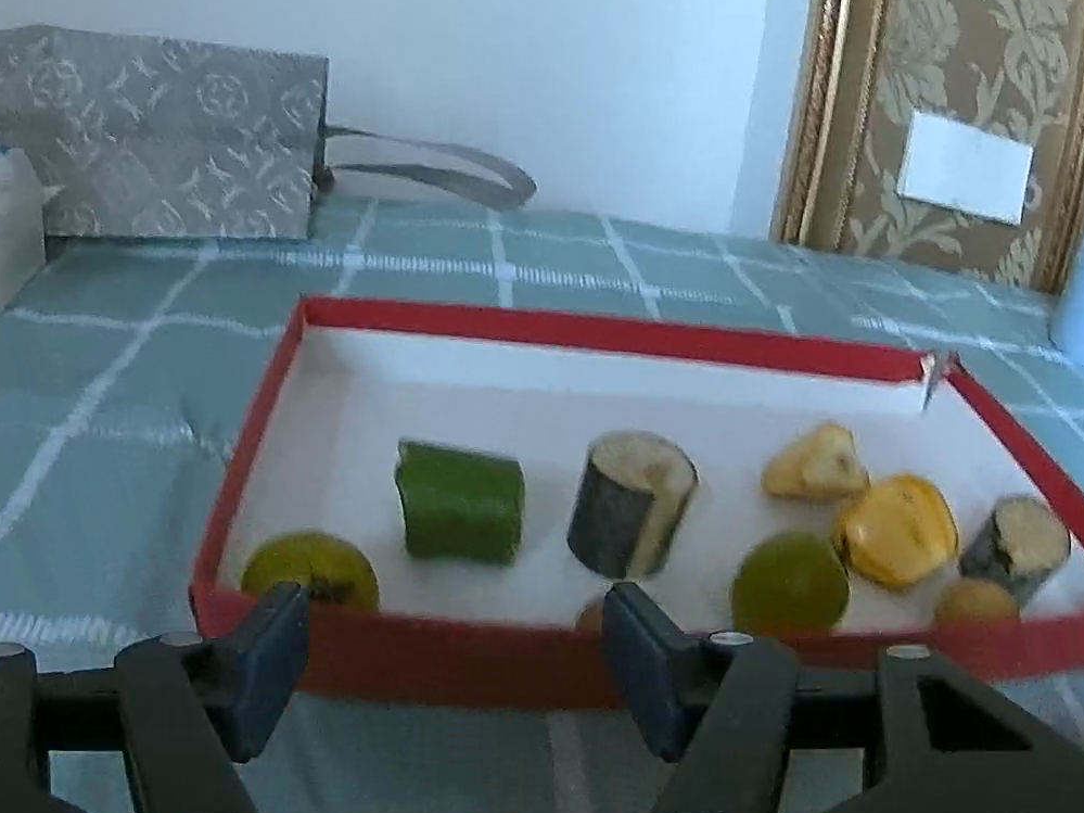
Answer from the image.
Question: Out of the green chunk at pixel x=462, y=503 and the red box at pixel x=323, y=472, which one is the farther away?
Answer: The red box

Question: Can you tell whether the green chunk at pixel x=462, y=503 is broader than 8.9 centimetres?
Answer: Nope

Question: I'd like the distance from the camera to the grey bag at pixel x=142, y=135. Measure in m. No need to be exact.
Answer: 0.47 metres

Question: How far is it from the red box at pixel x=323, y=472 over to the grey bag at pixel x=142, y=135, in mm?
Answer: 308 millimetres

